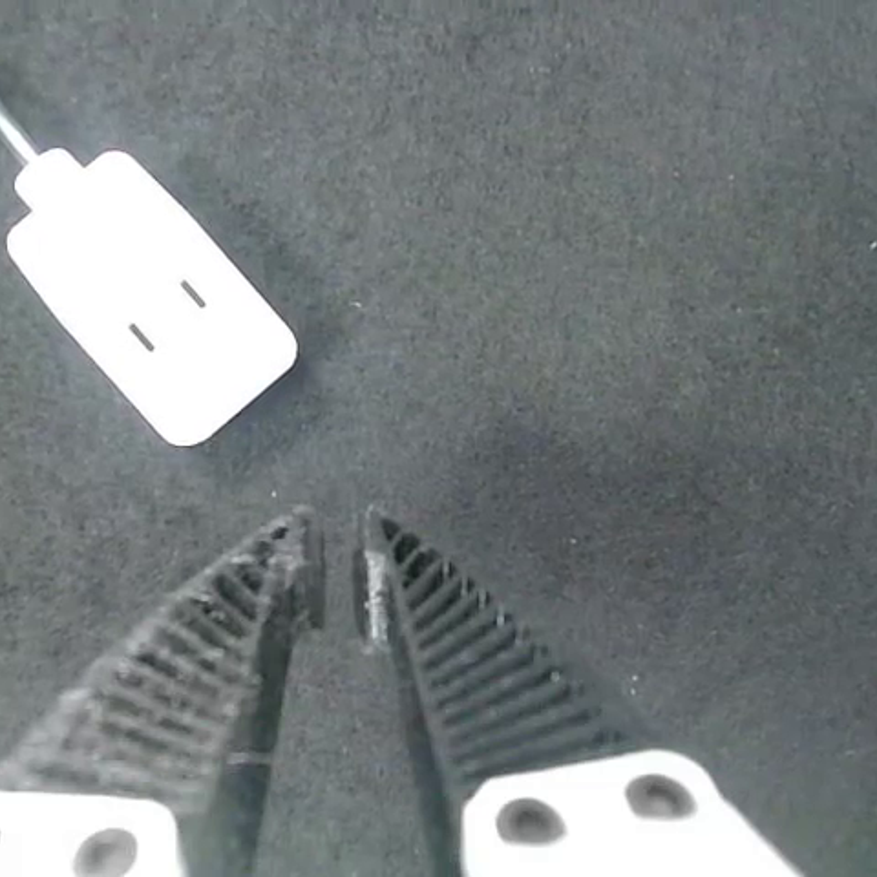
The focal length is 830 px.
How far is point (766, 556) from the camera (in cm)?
18.4
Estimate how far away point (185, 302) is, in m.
0.150
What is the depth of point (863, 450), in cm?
18.6
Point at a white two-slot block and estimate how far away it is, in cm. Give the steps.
Location: (152, 293)
Endpoints: (11, 261), (129, 155)
Span in pixels = sqrt((129 - 11)**2 + (261 - 155)**2) = 159 px
True span ~ 2.9 cm
Depth = focal length * true span / span in pixels = 830 * 2.9 / 159 = 15.1 cm
